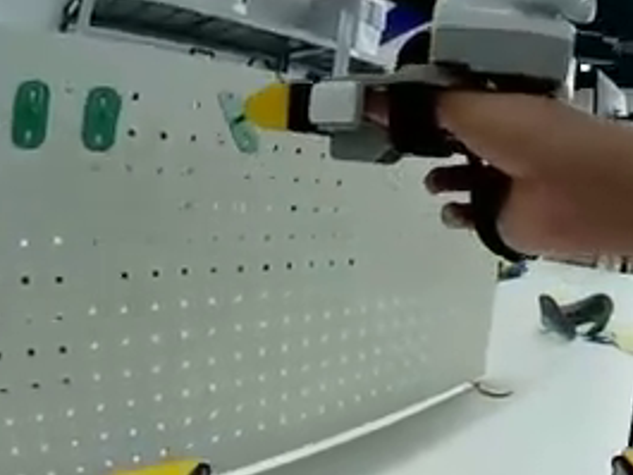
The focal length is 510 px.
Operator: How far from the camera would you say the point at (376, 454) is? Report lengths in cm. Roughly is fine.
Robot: about 50 cm
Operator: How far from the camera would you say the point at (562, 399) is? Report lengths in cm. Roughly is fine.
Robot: about 64 cm
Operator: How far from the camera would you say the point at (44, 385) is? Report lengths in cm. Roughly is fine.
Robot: about 32 cm
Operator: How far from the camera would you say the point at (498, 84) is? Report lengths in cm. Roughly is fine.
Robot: about 20 cm
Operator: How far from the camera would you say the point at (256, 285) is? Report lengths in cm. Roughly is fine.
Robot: about 44 cm
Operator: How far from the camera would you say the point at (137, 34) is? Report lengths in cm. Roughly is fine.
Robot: about 260 cm
